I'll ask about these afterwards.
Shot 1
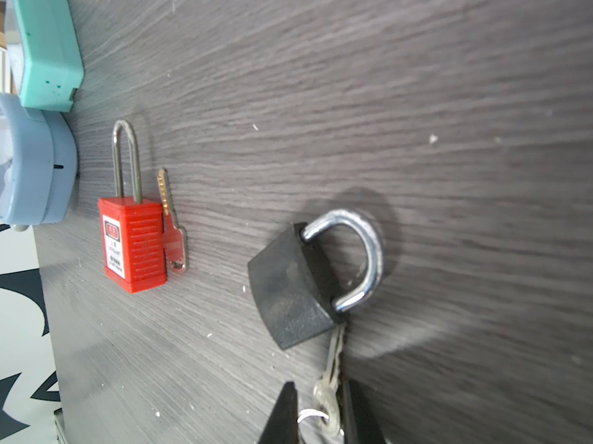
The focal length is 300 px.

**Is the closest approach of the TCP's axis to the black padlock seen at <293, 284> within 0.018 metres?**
no

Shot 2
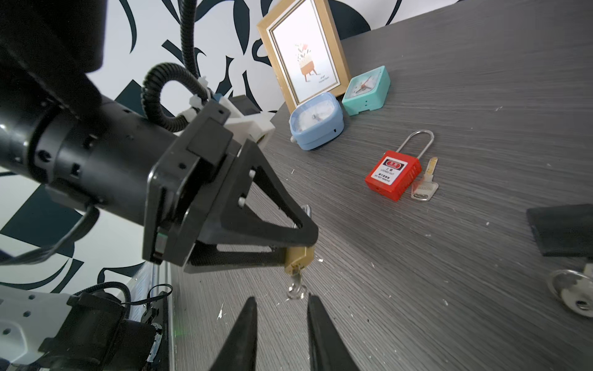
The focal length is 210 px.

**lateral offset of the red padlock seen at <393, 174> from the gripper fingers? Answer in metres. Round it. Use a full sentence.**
Seen from the wrist camera, the red padlock seen at <393, 174> is offset from the fingertips by 0.12 metres to the right.

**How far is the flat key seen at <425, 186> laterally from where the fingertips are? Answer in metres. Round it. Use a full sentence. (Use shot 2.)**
The left/right gap between the gripper fingers and the flat key seen at <425, 186> measures 0.15 metres to the right.

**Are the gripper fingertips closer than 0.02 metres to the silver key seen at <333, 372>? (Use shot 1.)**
yes

